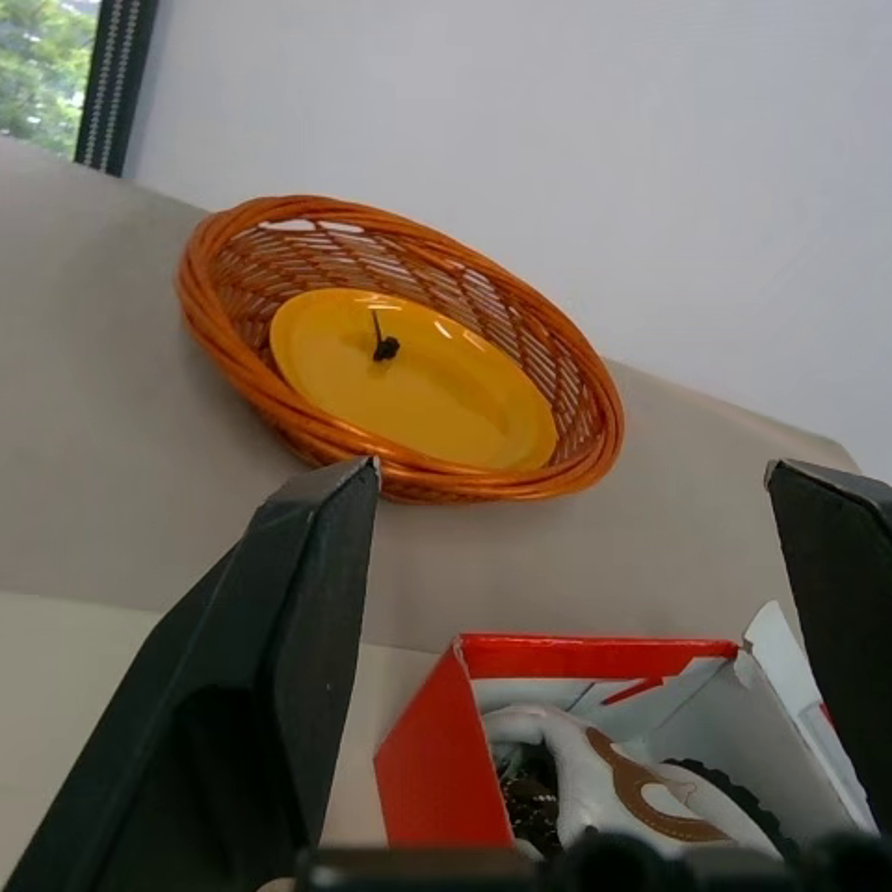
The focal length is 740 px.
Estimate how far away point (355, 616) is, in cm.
9.0
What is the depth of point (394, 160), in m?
0.749
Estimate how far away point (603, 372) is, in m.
0.500
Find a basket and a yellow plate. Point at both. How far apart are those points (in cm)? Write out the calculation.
Basket: pixel (261, 251), depth: about 44.1 cm
Yellow plate: pixel (454, 400), depth: about 48.7 cm
Gap in the image plane: about 14.3 cm
Depth gap = 48.7 - 44.1 = 4.6 cm
Total distance = sqrt(gap in the image plane^2 + depth gap^2) = sqrt(14.3^2 + 4.6^2) = 15.0 cm
